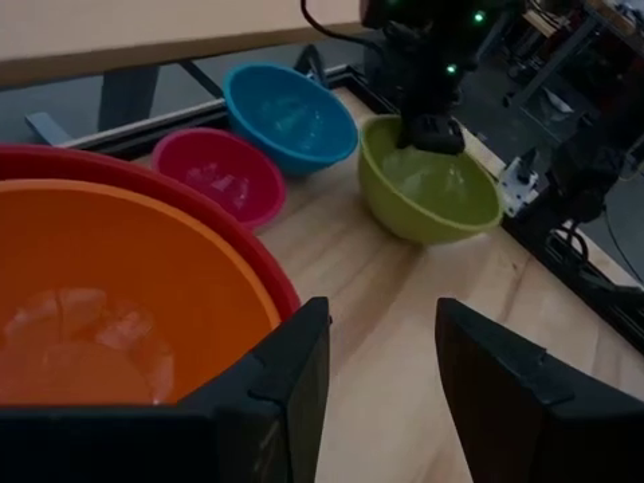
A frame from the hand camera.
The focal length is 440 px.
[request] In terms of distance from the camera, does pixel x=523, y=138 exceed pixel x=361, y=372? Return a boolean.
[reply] true
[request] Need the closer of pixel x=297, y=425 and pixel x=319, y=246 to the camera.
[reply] pixel x=297, y=425
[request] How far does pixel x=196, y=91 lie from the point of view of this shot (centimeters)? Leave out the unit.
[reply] 189.0
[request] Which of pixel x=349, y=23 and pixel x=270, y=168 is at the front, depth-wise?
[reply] pixel x=270, y=168
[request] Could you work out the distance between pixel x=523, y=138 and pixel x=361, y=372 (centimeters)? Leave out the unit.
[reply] 319.1
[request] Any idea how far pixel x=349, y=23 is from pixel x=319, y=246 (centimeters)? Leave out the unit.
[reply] 52.8
